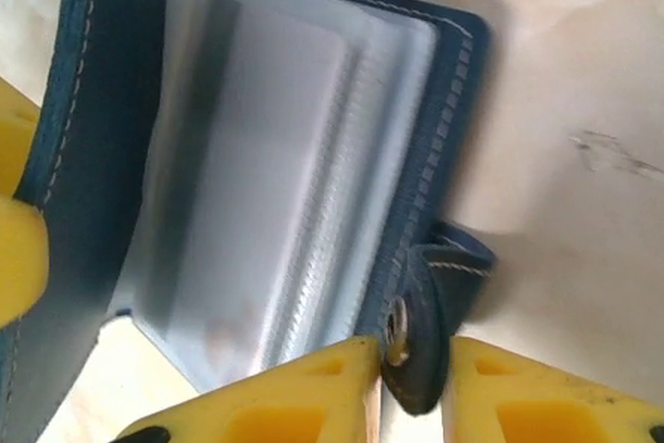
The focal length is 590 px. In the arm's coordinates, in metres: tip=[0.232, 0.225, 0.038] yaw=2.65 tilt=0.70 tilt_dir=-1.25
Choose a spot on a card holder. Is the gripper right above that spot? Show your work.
Card holder: at (252, 121)
Going straight down, the gripper lands at: (411, 365)
Offset right in the image ~ -0.058 m
Offset up in the image ~ 0.040 m
Image right, in the arm's axes = (cos(yaw), sin(yaw)) = (cos(2.65), sin(2.65)) = (-0.882, 0.472)
Image up, in the arm's axes = (-sin(yaw), cos(yaw)) = (-0.472, -0.882)
Move = offset right * image right + offset up * image up = -0.058 * (-0.882, 0.472) + 0.040 * (-0.472, -0.882) = (0.032, -0.063) m
Target = tip + move = (0.232, 0.225) + (0.032, -0.063) = (0.264, 0.162) m
Length of the move = sqrt(0.032**2 + (-0.063)**2) = 0.071 m
Lined up (within 0.02 m)? 0.071 >= 0.02, so no
